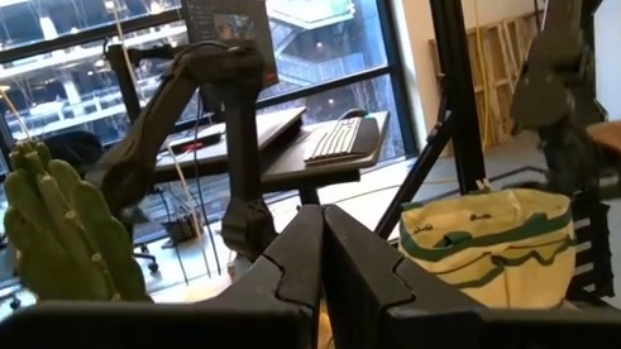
- Left or right: which way must the jaws travel to line up with the bag located at <491, 239>?
- Right.
- How far is it, along the gripper's heading, from the fingertips to the cactus located at <68, 239>?
- 13.0 cm.
- Which one, up or down in the camera frame, makes the tool point straight at the bag located at <491, 239>?
- Down.
- Tell me how much farther the gripper must advance to line up with the bag located at <491, 239>.
- 30.2 cm.
- How far does the cactus located at <68, 239> sit to either side of the jaws?
- Left by 14.6 cm.
